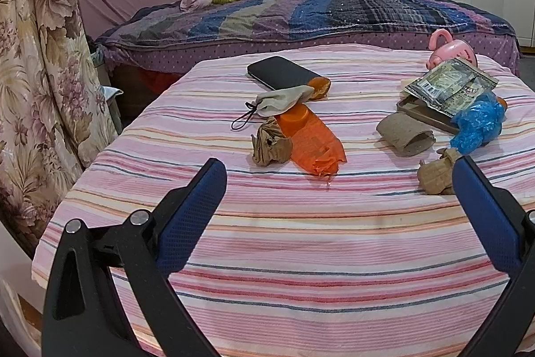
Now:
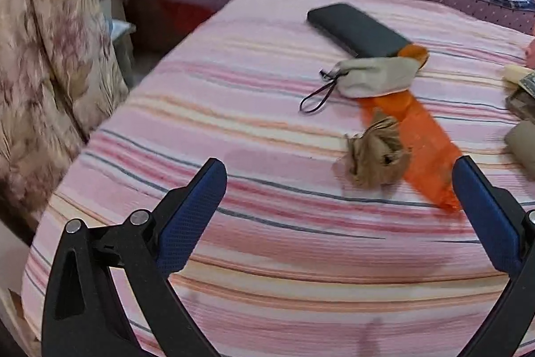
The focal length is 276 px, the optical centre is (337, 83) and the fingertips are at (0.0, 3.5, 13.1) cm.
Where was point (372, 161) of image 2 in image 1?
[262, 146]
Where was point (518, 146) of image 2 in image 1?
[385, 131]
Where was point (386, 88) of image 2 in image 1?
[286, 107]
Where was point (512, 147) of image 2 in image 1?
[383, 134]
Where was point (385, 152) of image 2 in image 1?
[267, 137]
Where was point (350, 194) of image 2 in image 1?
[254, 170]
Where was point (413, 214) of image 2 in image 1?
[293, 179]
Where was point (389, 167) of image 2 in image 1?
[271, 147]
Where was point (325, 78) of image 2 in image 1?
[249, 108]
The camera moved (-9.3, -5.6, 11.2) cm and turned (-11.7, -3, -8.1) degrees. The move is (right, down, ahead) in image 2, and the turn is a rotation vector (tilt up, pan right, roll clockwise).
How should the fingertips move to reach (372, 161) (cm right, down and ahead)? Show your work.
In image 1: (262, 146)
Lens distortion: too large to triangulate
Depth by eye ≈ 17.9 cm
Right of the camera ≈ 2.3 cm
Down from the camera ≈ 5.3 cm
From the fingertips = (right, down, depth) - fingertips = (2.3, 5.3, 17.9) - (0.0, 3.5, 13.1) = (2.3, 1.8, 4.8) cm
Would the fingertips close on that exact spot? no
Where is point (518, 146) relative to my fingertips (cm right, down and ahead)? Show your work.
In image 1: (385, 131)
Lens distortion: too large to triangulate
Depth by eye ≈ 20.3 cm
Right of the camera ≈ 16.2 cm
Down from the camera ≈ 5.6 cm
From the fingertips = (right, down, depth) - fingertips = (16.2, 5.6, 20.3) - (0.0, 3.5, 13.1) = (16.2, 2.1, 7.2) cm
Would the fingertips close on that exact spot? no
